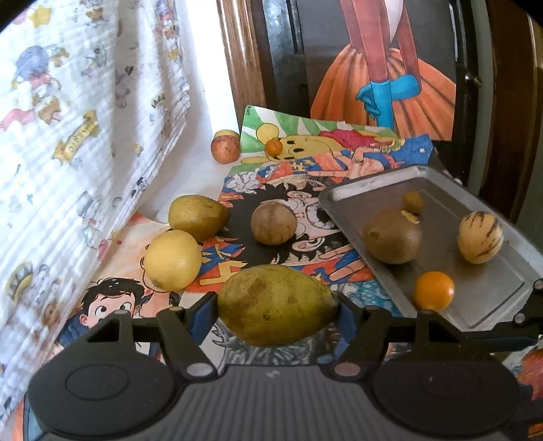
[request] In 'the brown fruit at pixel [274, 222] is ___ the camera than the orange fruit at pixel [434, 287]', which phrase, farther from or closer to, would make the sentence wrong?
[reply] closer to
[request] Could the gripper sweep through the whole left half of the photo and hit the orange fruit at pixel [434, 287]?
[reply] no
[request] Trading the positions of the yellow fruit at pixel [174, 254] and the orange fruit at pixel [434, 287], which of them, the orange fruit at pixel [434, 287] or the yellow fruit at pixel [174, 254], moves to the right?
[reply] the yellow fruit
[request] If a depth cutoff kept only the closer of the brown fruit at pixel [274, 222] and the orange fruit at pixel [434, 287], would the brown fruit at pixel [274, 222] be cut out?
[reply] yes
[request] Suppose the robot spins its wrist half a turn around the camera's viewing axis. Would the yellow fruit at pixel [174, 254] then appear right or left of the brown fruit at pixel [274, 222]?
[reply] right
